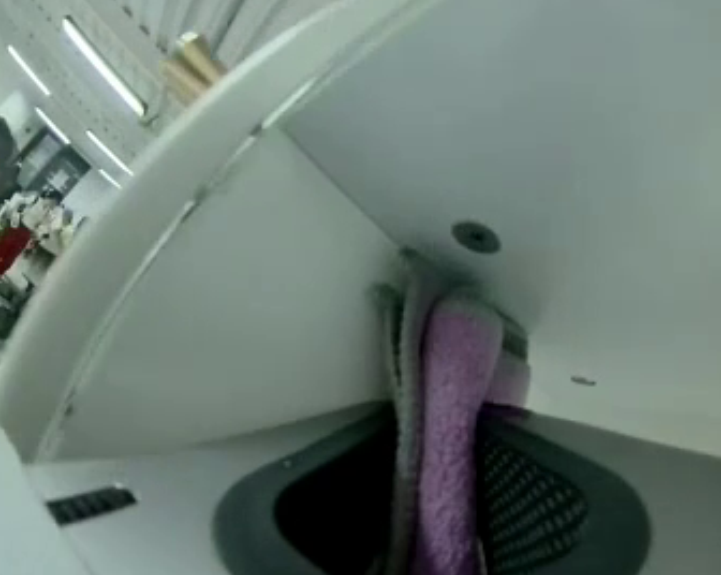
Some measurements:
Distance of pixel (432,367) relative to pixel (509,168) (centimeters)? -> About 6.2 centimeters, straight-line.
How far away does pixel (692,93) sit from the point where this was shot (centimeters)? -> The depth is 2.9 centimeters.
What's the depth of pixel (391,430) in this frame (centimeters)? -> About 9.3 centimeters.
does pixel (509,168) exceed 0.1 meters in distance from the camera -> No
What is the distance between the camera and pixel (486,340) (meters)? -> 0.097 meters or so.
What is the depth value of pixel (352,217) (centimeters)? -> About 10.5 centimeters.
